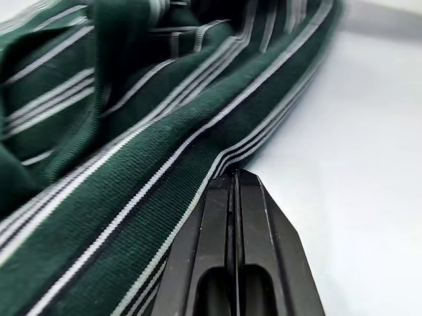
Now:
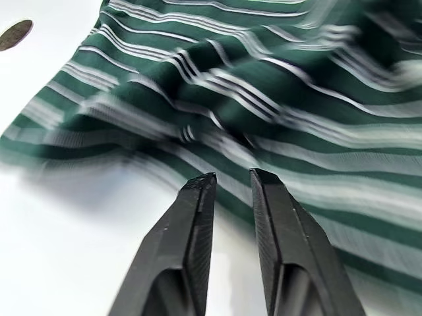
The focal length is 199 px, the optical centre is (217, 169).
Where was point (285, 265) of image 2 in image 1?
on the gripper
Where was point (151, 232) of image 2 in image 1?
on the gripper
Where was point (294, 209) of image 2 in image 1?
on the gripper
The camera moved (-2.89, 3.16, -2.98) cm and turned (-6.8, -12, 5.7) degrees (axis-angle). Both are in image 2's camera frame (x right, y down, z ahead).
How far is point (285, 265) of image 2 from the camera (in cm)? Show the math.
Match in image 1: it moves with the camera, so can't triangulate
Depth by eye ≈ 5.3 cm
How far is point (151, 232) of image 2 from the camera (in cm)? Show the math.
Match in image 1: it moves with the camera, so can't triangulate
Depth by eye ≈ 6.1 cm
